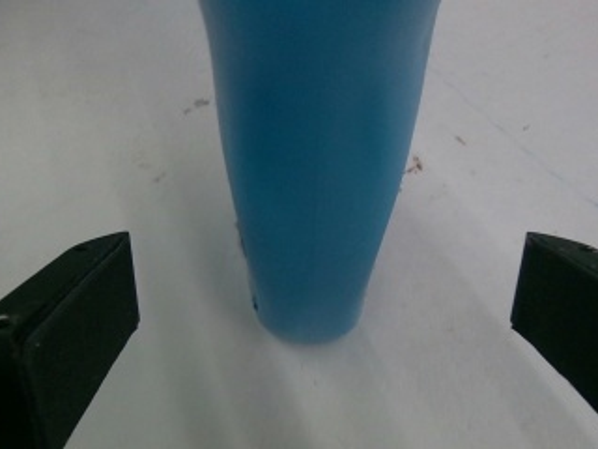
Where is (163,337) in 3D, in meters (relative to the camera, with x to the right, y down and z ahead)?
(-0.056, 0.047, 0.166)

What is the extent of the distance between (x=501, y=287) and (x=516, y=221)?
37mm

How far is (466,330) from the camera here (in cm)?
16.6

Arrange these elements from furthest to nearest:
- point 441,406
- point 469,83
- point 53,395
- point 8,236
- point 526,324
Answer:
point 469,83 > point 8,236 > point 441,406 > point 526,324 > point 53,395

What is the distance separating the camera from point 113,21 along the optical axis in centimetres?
29.5

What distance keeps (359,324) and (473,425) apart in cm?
5.3

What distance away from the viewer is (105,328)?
7.7cm

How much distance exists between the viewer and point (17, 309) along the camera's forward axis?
0.200 feet

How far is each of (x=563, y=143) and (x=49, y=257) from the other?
269 mm

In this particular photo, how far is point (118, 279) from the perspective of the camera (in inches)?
3.24

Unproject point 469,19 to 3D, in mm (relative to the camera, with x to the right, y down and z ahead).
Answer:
(119, -143, 286)

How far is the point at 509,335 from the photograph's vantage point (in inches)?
6.49

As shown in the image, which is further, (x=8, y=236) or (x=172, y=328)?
(x=8, y=236)

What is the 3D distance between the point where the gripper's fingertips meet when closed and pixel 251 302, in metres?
0.072

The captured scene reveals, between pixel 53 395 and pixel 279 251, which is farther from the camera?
pixel 279 251

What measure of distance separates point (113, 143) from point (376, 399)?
189mm

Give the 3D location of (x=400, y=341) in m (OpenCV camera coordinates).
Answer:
(0.041, 0.047, 0.164)

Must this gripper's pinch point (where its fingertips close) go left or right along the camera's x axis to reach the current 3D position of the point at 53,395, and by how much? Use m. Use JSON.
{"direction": "left", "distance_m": 0.043}

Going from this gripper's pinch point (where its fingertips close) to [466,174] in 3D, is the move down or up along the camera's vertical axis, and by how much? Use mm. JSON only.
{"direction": "up", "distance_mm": 32}

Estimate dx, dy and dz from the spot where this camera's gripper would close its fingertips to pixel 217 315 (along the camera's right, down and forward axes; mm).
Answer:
(-39, 32, 58)

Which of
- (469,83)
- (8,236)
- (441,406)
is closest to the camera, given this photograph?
(441,406)

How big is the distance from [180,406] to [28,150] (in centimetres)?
17.1

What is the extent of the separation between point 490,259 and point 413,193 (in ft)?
0.153

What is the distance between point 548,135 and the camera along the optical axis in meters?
0.225

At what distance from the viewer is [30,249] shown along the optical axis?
189 millimetres

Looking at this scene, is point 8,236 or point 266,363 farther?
point 8,236

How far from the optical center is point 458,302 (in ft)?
0.567
